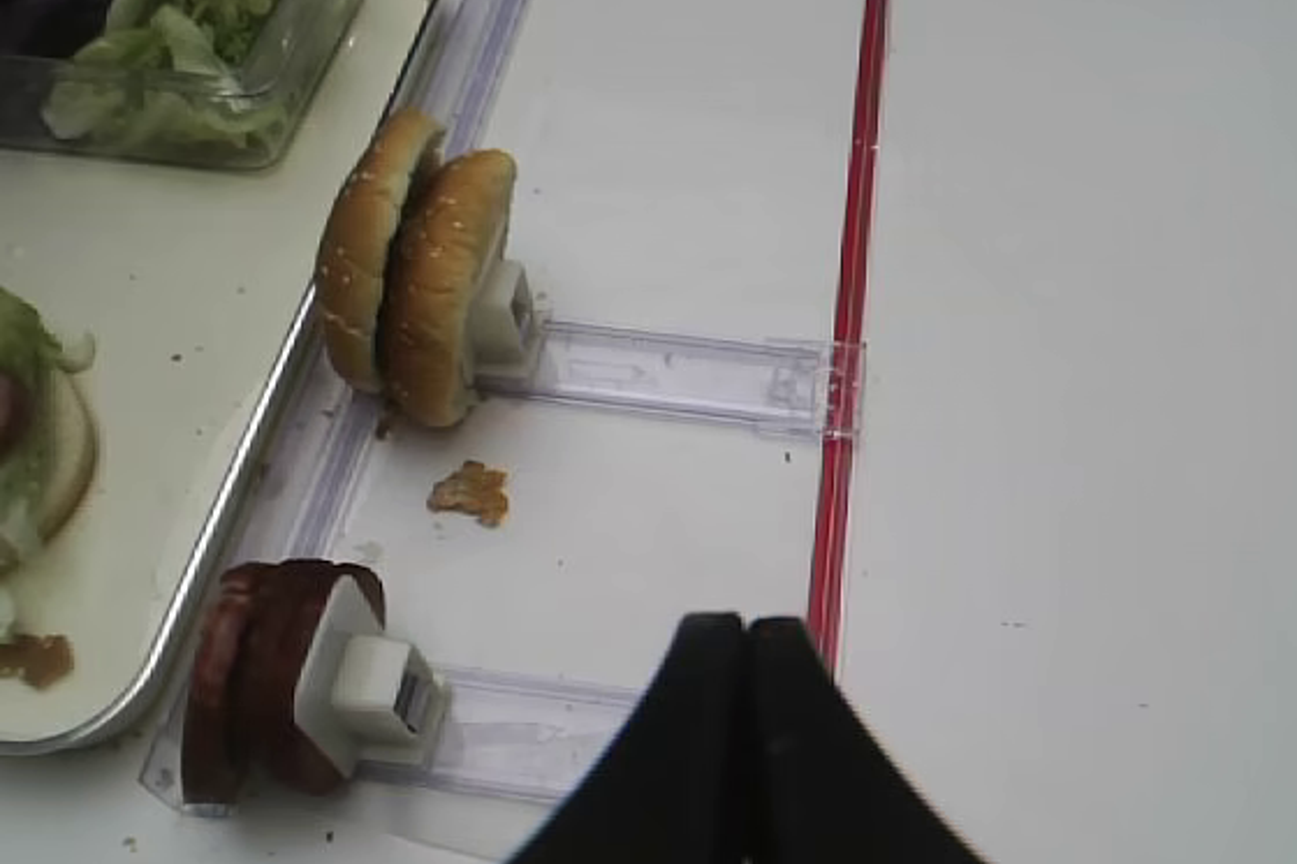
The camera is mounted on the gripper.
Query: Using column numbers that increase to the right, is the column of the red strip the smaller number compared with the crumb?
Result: no
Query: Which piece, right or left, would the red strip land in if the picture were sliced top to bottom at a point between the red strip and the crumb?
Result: right
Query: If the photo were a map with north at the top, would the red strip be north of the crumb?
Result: yes
